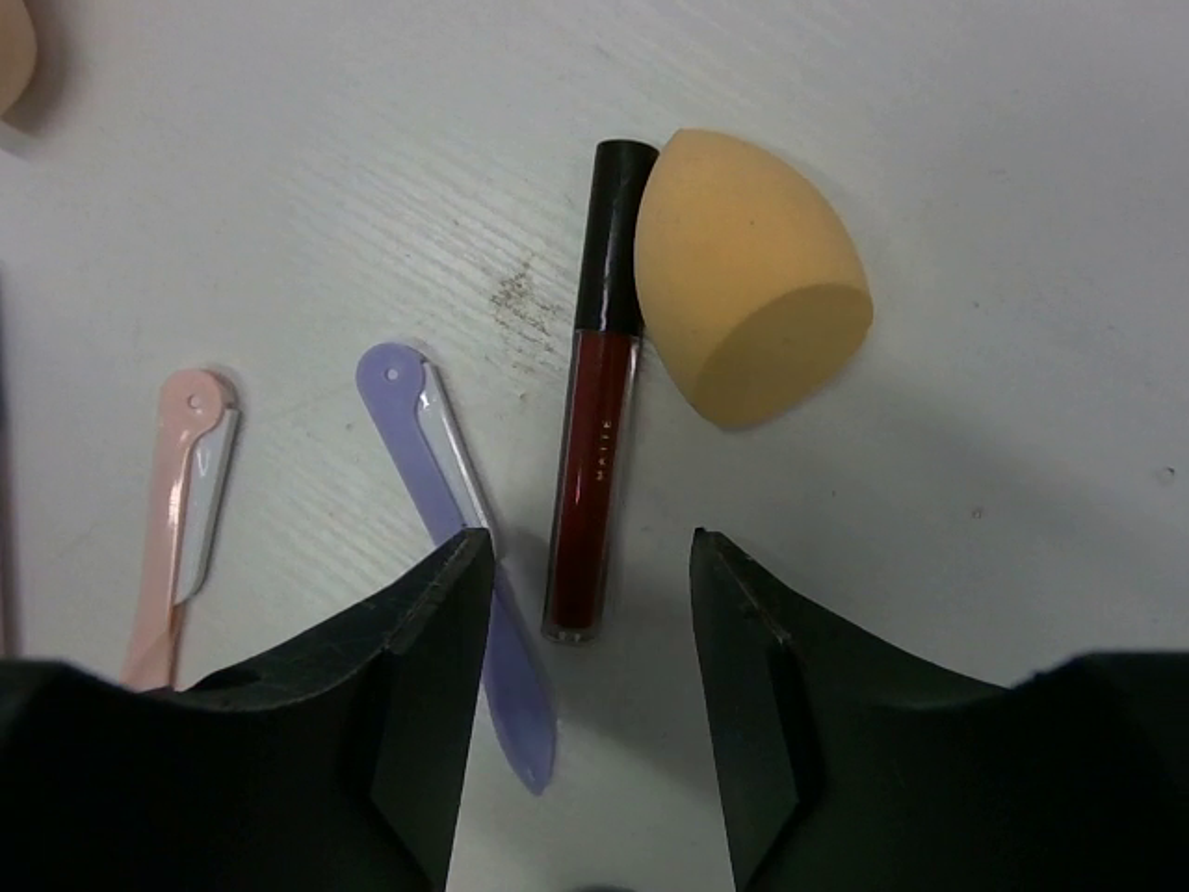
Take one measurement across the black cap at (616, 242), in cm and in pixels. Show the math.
Actual size ~ 3.9 cm
Edges: (608, 330), (626, 139)
Size in the image = sqrt((626 - 608)**2 + (330 - 139)**2) = 192 px
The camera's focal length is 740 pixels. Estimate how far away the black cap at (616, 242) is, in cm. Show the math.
Distance from the camera = focal length * actual size / size in the image = 740 * 3.9 / 192 = 15.0 cm
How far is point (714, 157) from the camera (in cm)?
13.1
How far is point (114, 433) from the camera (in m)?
0.169
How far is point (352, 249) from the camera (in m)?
0.162
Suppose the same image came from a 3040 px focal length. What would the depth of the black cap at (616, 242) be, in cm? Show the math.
Distance from the camera = focal length * actual size / size in the image = 3040 * 3.9 / 192 = 61.8 cm
